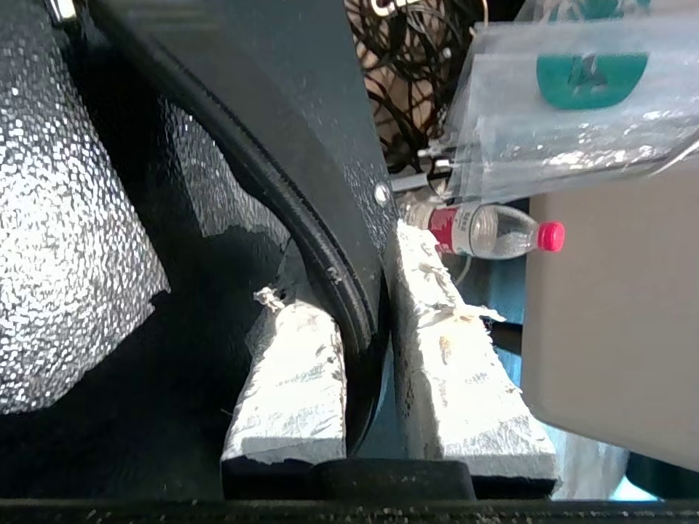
Q1. Point [593, 306] is how far from the camera in cm? Leave out the unit.
A1. 60.7

Q2. What's the distance to point [602, 383] from the camera position in cm? Leave out the unit.
A2. 60.8

Q3. Find the depth of point [569, 276]. Measure in cm. Leave out the unit.
A3. 62.2

Q4. I'd like the distance from the camera to point [697, 378]. Measure in cm. Leave out the unit.
A4. 53.4

Q5. Looking at this photo, what's the depth of point [631, 375] in cm? Leave out the unit.
A5. 58.3

Q6. what depth is point [685, 322] at
Measure in cm. Leave out the unit.
A6. 53.9

